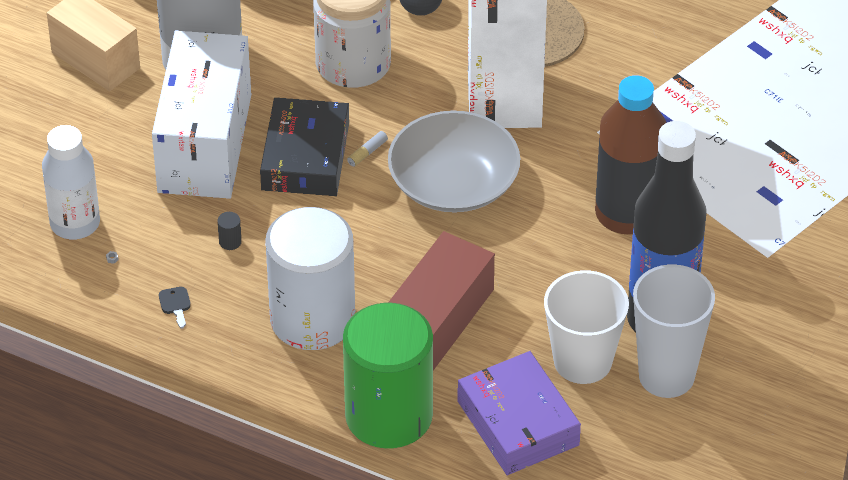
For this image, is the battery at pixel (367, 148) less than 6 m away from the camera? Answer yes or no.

Yes.

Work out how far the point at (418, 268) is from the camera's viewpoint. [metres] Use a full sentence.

Looking through the camera, the point at (418, 268) is about 2.72 m away.

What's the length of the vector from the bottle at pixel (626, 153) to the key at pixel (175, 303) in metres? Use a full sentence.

The real-world distance between the bottle at pixel (626, 153) and the key at pixel (175, 303) is approximately 0.41 m.

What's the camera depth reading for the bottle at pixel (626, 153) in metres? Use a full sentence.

The bottle at pixel (626, 153) appears at a camera distance of 2.73 m.

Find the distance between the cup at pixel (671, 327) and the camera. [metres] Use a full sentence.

The cup at pixel (671, 327) is at a depth of 2.60 m.

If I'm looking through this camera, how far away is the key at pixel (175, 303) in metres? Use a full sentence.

The camera depth at the key at pixel (175, 303) is 2.75 m.

